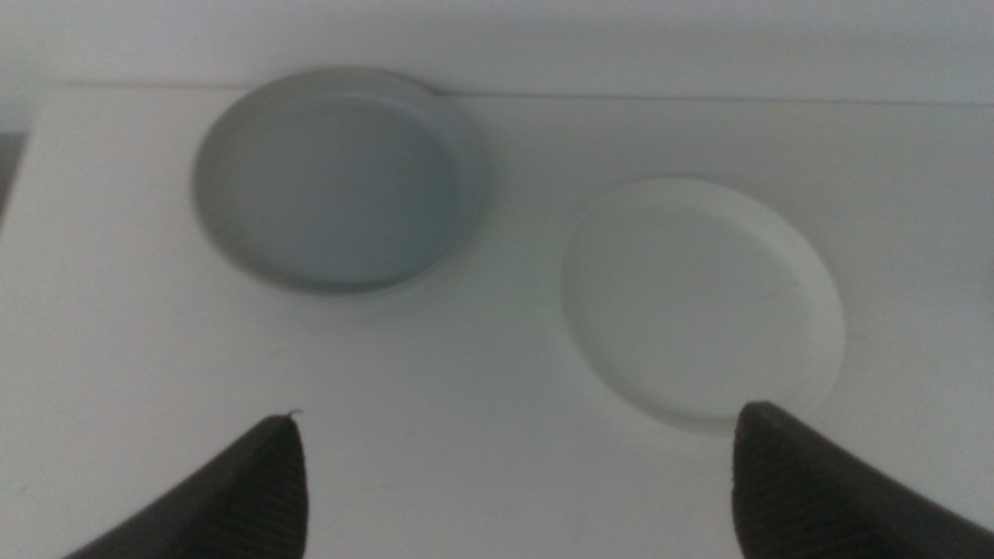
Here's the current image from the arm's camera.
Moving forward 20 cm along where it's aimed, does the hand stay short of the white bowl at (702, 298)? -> yes
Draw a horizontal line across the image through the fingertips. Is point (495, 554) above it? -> No.
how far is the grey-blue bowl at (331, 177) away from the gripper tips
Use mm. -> Approximately 399 mm.
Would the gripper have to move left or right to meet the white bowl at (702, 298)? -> From what I can see, right.
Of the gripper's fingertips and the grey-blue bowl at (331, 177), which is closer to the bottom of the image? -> The gripper's fingertips are nearer the bottom of the image than the grey-blue bowl at (331, 177).
